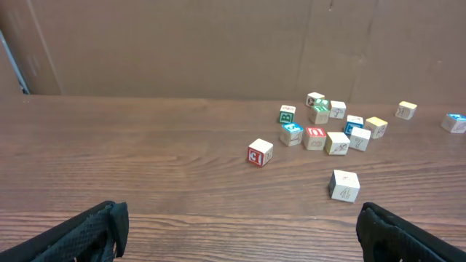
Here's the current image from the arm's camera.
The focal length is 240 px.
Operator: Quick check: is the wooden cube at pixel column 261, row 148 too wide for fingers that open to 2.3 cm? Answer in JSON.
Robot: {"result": true}
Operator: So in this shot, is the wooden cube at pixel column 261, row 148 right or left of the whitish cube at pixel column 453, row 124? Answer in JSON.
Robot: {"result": "left"}
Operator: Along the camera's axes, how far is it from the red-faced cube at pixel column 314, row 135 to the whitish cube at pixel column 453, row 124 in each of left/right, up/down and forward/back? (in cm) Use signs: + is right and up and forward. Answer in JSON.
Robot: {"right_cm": 31.7, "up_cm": 2.2, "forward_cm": 7.1}
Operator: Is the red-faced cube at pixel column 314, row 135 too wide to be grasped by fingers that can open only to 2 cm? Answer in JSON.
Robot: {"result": true}
